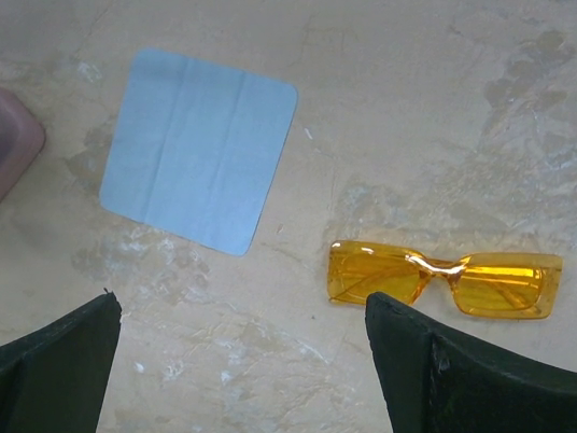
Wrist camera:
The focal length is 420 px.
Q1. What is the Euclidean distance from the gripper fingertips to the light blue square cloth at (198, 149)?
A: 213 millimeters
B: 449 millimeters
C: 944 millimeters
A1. A

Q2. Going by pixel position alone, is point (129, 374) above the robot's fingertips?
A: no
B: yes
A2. A

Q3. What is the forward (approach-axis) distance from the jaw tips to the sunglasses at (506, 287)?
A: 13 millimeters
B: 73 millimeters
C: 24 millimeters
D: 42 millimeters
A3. B

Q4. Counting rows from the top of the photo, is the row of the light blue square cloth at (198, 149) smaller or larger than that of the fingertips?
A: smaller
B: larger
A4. A

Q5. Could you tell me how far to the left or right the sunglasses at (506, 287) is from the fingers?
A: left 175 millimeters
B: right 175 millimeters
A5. B

